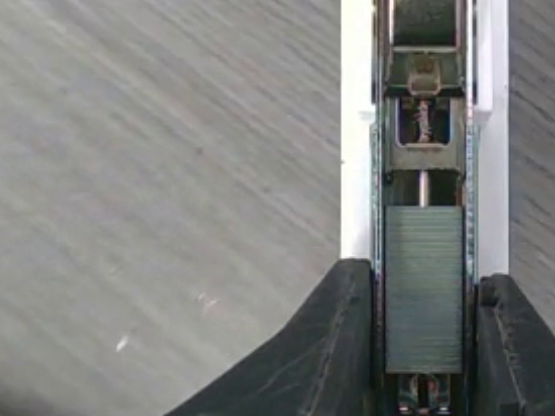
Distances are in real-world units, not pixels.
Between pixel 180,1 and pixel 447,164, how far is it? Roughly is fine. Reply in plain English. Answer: The distance is about 99 millimetres.
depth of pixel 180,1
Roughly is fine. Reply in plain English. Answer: Estimated at 210 millimetres.
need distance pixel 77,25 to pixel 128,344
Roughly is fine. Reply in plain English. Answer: Estimated: 76 millimetres.
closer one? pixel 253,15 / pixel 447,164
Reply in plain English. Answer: The closer one is pixel 447,164.
